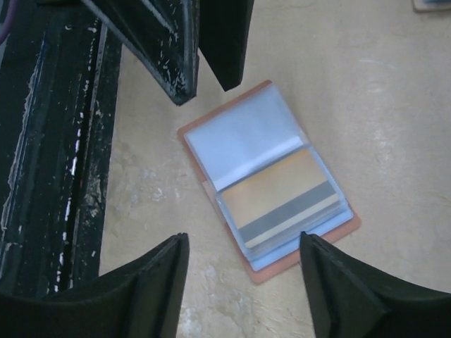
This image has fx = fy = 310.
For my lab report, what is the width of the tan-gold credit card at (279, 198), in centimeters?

~5.5 cm

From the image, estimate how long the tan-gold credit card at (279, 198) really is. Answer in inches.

~3.4 in

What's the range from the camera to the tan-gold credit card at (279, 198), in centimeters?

~25.7 cm

